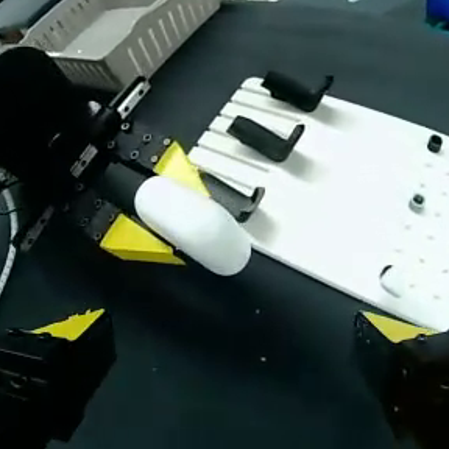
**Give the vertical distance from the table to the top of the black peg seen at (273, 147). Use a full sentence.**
The top of the black peg seen at (273, 147) is 3.9 centimeters above the table.

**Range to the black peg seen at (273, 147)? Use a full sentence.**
The camera's distance to the black peg seen at (273, 147) comes out to 25.7 centimeters.

